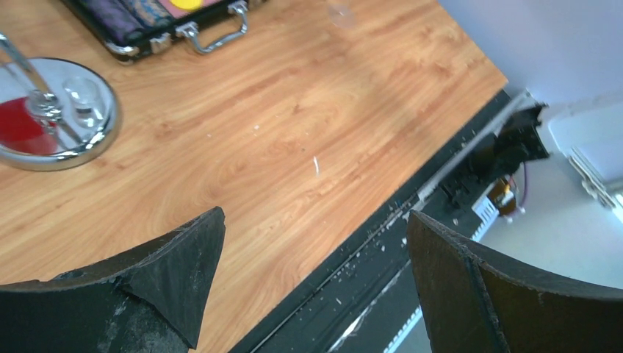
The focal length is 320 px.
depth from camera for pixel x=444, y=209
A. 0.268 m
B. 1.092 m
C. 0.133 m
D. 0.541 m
D. 0.541 m
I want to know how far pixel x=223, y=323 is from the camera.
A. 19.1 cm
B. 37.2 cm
B. 37.2 cm
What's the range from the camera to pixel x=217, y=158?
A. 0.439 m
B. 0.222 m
A. 0.439 m
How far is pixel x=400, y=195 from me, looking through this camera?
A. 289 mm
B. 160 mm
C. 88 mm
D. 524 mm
D. 524 mm
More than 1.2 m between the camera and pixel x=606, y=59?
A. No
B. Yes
A. No
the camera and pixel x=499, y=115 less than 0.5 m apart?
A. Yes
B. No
B. No
